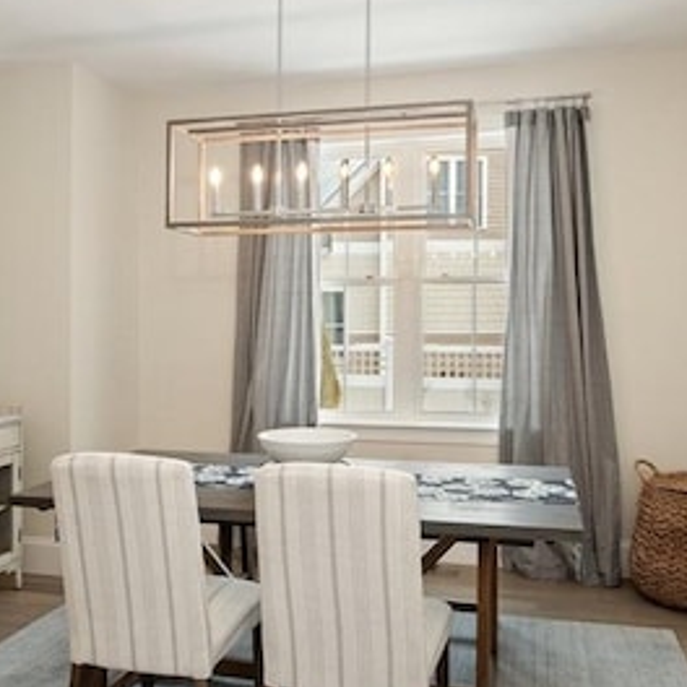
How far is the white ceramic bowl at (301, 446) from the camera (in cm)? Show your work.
Edge pixels: (257, 442), (354, 442)
Physical size ≈ 34.7 cm
Size in pixels = 354 - 257 = 97 px
Focal length ≈ 790 px
Distance from the camera = focal length · physical size / size in pixels = 790 · 34.7 / 97 = 282.6 cm
